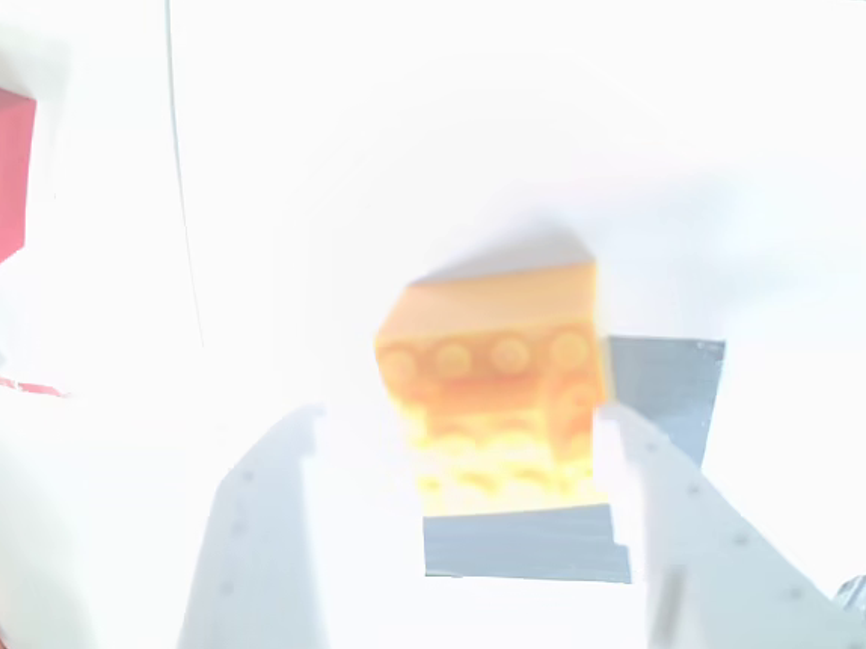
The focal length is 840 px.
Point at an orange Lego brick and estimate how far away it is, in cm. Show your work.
Location: (491, 359)
Edge pixels: (394, 402), (606, 382)
Span in the image = √((606 − 394)² + (402 − 382)²) = 213 px
Physical span ≈ 2.9 cm
Depth = focal length × physical span ÷ span in the image = 840 × 2.9 ÷ 213 = 11.4 cm
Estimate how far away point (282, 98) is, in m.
0.125
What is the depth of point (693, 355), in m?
0.135
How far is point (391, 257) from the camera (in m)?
0.133
